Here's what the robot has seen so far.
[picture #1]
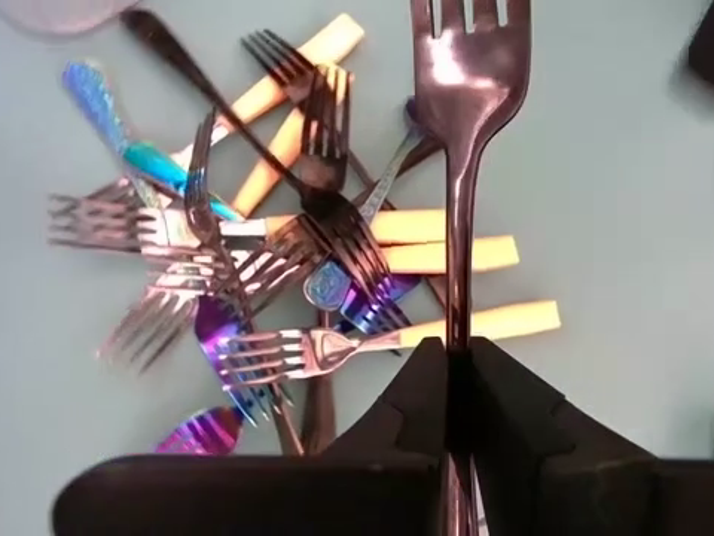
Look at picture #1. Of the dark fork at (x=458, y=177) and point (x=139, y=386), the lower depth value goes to the dark fork at (x=458, y=177).
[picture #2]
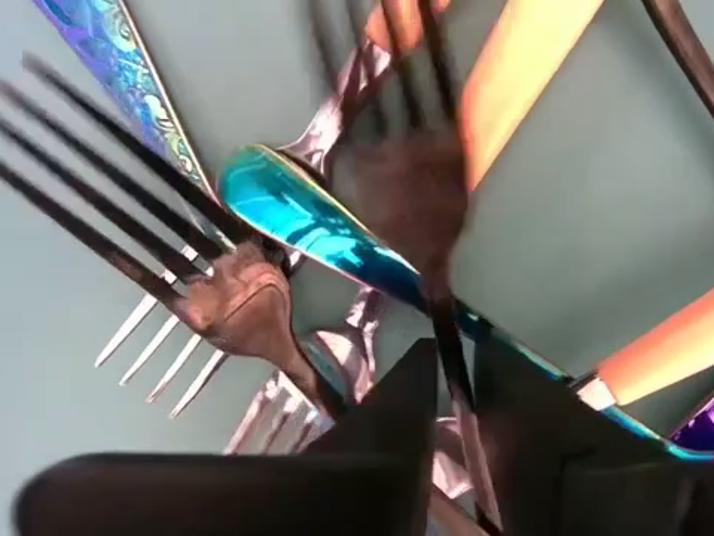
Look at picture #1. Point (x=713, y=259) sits 14 in from the camera.
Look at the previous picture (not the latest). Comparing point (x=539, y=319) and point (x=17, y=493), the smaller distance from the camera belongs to point (x=17, y=493).
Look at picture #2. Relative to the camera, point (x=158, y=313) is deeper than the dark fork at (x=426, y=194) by 1 in.
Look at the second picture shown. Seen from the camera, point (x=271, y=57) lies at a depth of 4 in.
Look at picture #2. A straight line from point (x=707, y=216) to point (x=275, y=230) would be 4 in long.
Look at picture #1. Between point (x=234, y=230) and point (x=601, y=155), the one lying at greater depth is point (x=601, y=155).
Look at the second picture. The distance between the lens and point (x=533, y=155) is 4 in.
